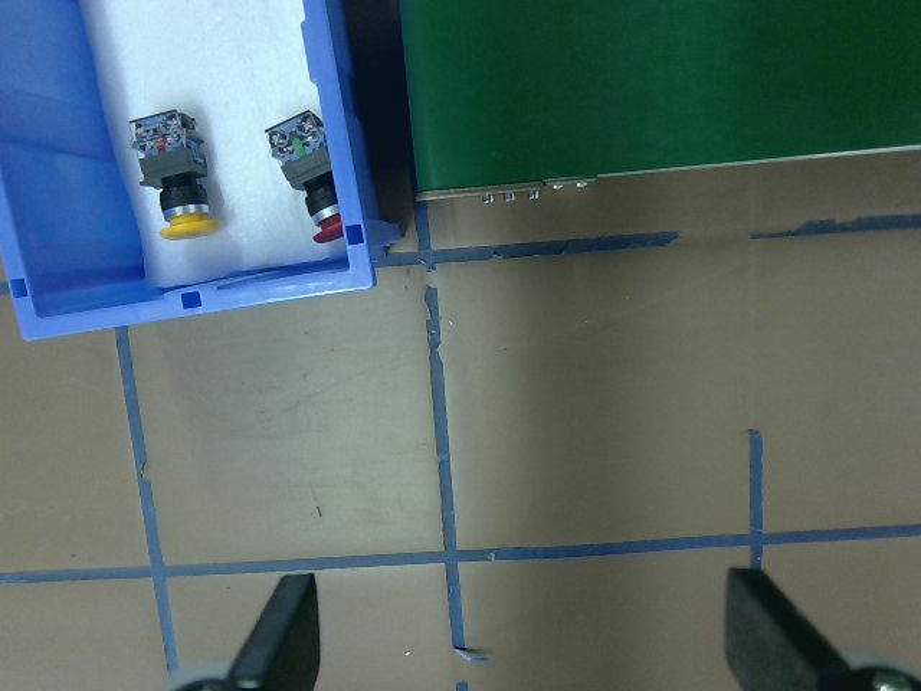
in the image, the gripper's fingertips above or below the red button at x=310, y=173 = below
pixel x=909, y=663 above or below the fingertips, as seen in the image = below
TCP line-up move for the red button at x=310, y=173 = left: 11.4 cm, then up: 13.8 cm
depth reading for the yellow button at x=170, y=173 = 43.4 cm
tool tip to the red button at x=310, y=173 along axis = 28.5 cm
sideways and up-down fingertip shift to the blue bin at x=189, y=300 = left: 16.7 cm, then up: 6.0 cm
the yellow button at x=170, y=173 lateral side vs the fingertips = left
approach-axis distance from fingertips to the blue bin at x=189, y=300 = 21.7 cm
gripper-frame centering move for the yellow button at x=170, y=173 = left: 20.6 cm, then up: 13.9 cm
